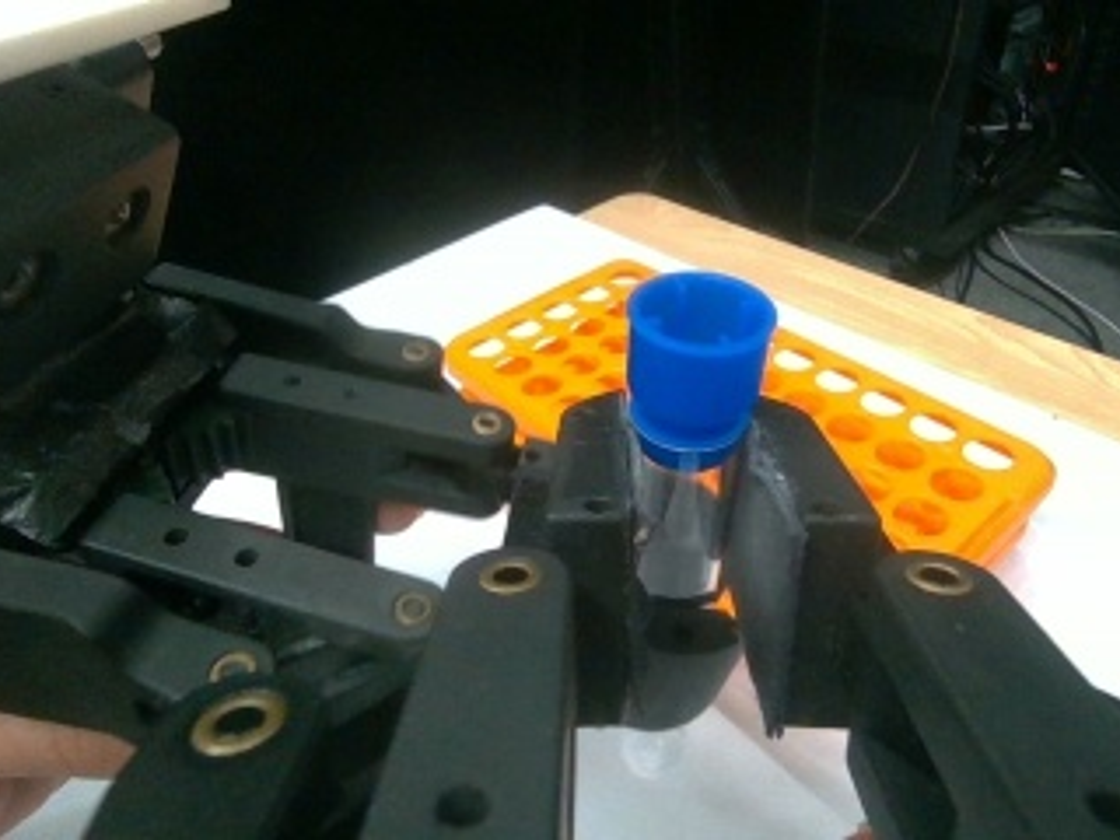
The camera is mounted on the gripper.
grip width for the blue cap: 1.4 cm
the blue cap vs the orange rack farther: the orange rack
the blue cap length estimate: 2.1 cm
